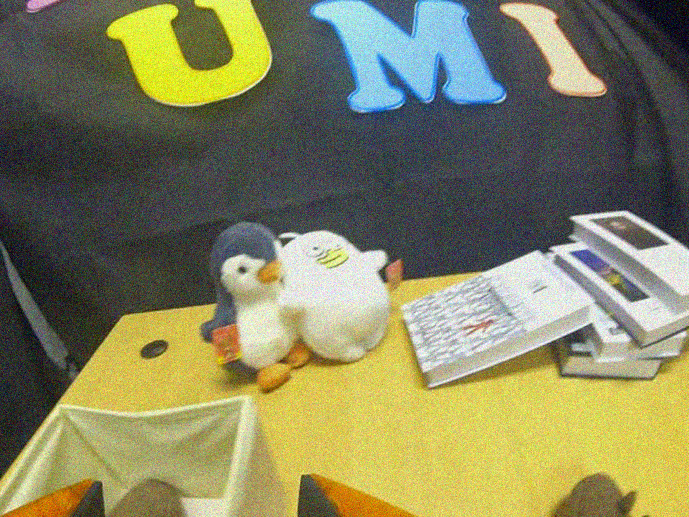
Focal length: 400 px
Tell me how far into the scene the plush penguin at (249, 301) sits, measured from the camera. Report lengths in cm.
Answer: 48.0 cm
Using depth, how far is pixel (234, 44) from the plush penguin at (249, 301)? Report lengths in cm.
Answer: 56.6 cm
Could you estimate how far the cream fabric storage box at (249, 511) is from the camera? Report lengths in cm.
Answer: 20.2 cm
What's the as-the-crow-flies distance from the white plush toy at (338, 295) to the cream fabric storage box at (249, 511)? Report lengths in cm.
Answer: 33.0 cm
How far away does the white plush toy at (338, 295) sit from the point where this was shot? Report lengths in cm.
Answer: 50.3 cm
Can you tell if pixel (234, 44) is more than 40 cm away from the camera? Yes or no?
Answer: Yes
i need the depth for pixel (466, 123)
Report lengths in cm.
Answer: 74.4 cm
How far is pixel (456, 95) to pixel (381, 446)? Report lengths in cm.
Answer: 70.8 cm
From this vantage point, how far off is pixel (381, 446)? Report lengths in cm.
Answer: 38.6 cm
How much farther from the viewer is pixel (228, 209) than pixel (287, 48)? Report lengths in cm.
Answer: 10.9 cm
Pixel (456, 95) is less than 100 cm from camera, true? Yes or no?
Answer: Yes
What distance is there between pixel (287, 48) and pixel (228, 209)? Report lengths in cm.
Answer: 39.6 cm
